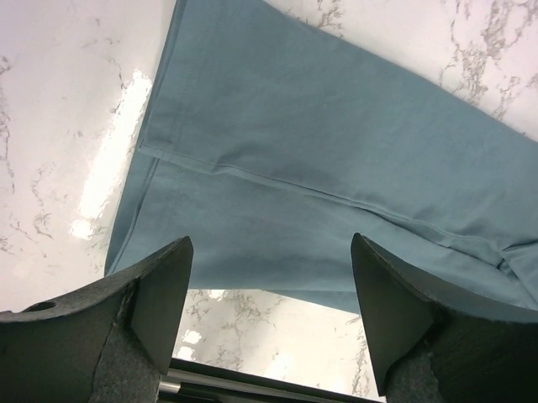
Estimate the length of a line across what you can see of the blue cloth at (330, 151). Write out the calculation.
Physical size ~ 22.8 cm
Edges: (322, 290), (338, 39)
Size in the image = sqrt((338 - 322)**2 + (290 - 39)**2) = 252 px
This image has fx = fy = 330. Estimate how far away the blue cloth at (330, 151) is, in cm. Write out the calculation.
Distance = focal length * physical size / size in the image = 330 * 22.8 / 252 = 29.9 cm
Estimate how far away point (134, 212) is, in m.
0.26
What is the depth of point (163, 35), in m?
0.23
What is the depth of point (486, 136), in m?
0.33
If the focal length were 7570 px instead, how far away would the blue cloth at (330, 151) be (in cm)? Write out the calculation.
Distance = focal length * physical size / size in the image = 7570 * 22.8 / 252 = 684.9 cm
